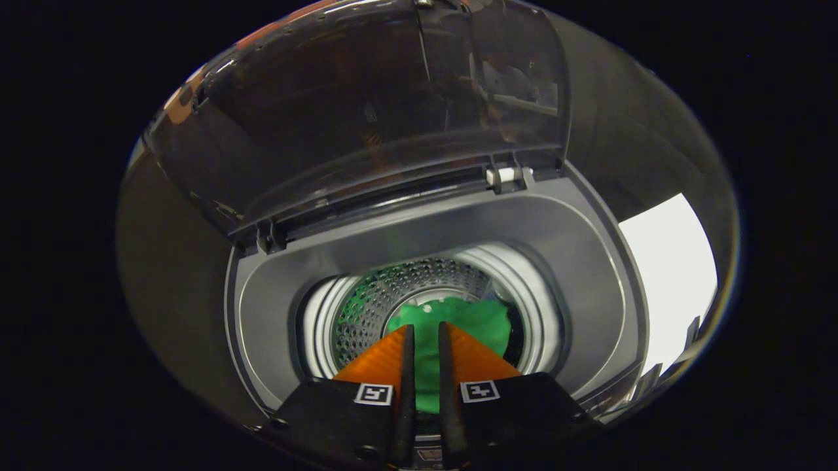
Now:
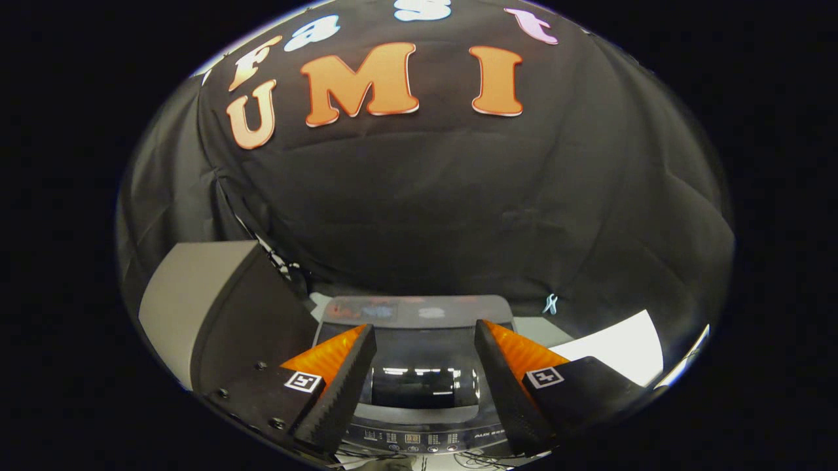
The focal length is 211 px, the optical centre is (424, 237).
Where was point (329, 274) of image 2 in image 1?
hidden
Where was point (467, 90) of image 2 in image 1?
out of view
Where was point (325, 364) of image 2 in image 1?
on the gripper
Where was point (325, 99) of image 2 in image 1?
out of view
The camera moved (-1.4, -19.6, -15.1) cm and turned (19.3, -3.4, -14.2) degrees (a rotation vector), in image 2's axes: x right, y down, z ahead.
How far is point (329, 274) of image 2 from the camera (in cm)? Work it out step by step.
In image 1: hidden, so can't triangulate
Depth ≈ 106.1 cm
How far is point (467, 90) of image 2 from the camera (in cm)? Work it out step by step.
In image 1: out of view, so can't triangulate
Depth ≈ 48.4 cm
